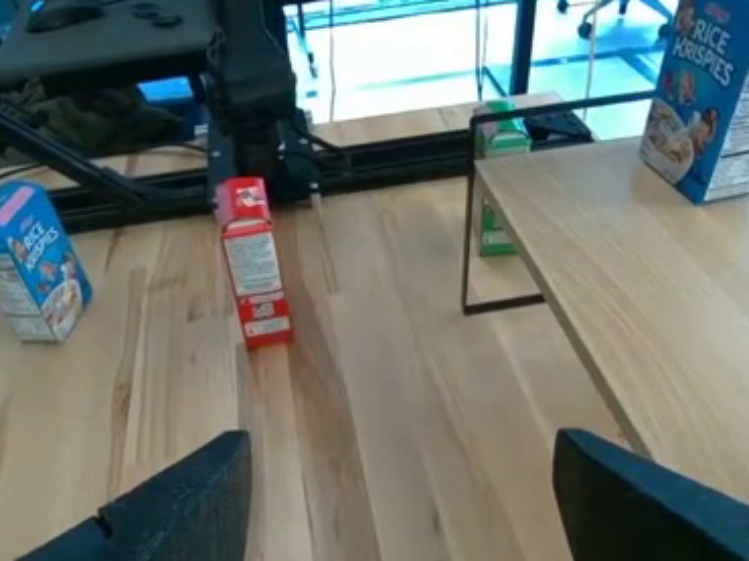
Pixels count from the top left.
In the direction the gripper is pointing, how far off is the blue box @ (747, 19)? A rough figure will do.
30 cm.

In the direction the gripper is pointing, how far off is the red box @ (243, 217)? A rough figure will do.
40 cm.

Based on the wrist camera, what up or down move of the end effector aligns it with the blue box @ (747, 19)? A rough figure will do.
10 cm up.

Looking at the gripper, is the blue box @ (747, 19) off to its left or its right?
Right.

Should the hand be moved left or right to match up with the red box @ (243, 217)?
Left.

